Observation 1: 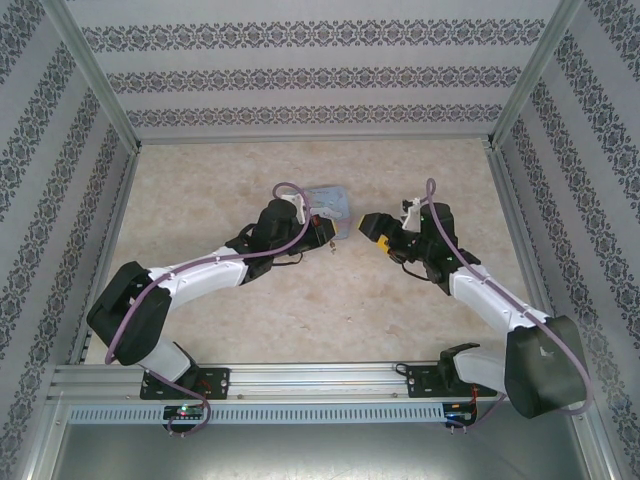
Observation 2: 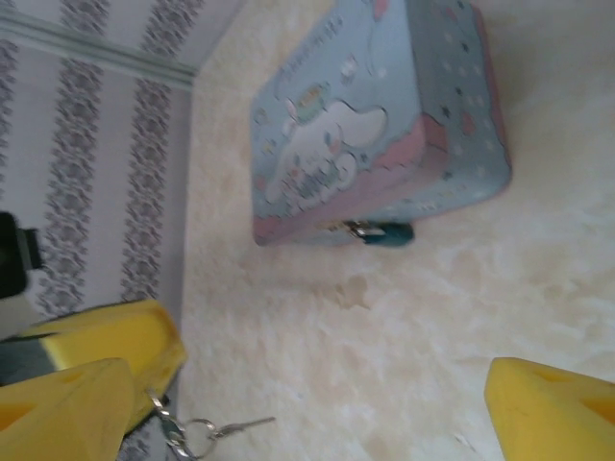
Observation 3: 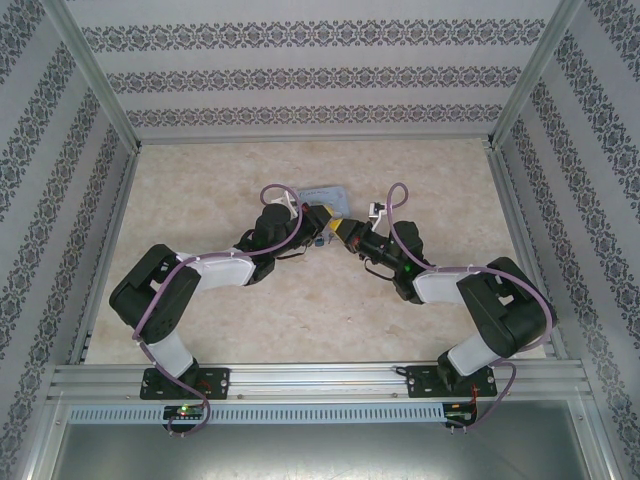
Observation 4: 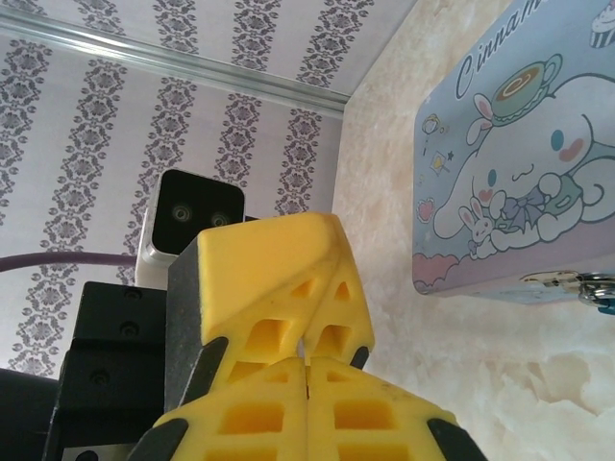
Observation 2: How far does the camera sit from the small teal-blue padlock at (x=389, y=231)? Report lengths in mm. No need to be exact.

247 mm

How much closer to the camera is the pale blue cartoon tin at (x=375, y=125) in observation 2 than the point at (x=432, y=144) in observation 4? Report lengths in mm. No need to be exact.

38 mm

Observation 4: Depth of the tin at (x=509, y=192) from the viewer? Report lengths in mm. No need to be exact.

158 mm

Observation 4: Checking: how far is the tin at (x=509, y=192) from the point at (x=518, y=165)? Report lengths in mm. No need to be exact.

11 mm

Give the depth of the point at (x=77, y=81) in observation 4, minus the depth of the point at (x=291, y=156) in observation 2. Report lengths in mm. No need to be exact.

453 mm

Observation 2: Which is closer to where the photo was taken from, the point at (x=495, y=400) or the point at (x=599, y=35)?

the point at (x=495, y=400)

